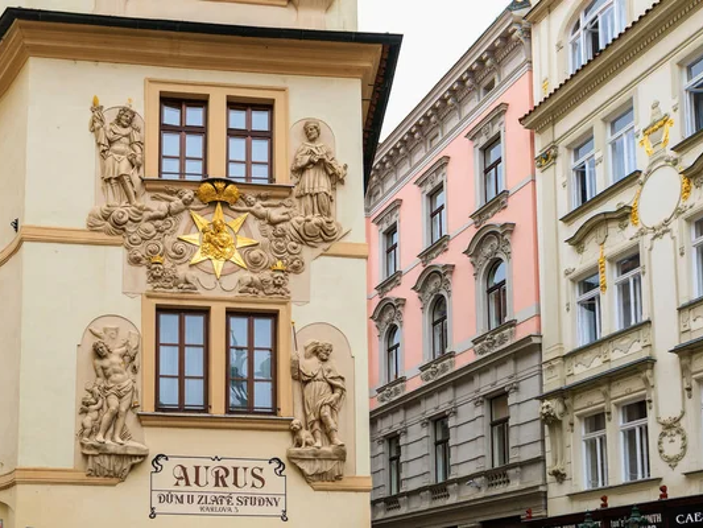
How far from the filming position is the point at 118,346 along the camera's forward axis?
23418 mm

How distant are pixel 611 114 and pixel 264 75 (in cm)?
1363

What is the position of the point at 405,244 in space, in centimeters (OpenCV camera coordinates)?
(183, -65, 5011)

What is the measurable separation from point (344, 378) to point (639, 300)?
12599mm

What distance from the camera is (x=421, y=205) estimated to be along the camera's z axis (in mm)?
48759

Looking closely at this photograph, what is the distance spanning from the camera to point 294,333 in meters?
24.2

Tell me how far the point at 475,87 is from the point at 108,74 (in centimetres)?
2165

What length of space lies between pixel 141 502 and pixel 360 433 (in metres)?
3.70

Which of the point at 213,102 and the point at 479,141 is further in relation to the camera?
the point at 479,141

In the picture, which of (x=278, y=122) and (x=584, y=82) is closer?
(x=278, y=122)

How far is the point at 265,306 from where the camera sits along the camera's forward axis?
954 inches

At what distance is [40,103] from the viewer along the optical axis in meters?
24.2

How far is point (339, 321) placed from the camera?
24.4 metres

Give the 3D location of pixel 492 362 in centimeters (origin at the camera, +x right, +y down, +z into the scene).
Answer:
(399, 278, 4180)

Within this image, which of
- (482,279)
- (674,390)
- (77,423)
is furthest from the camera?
(482,279)

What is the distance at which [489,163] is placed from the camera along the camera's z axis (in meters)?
43.9

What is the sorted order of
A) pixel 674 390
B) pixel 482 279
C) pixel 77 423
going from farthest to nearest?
1. pixel 482 279
2. pixel 674 390
3. pixel 77 423

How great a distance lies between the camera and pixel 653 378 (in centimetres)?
3324

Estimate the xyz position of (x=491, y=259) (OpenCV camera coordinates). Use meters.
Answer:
(4.06, -0.13, 42.89)

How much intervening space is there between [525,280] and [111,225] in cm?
1855

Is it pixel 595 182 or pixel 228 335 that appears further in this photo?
pixel 595 182

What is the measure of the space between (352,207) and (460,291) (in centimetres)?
2013

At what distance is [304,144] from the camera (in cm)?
2503
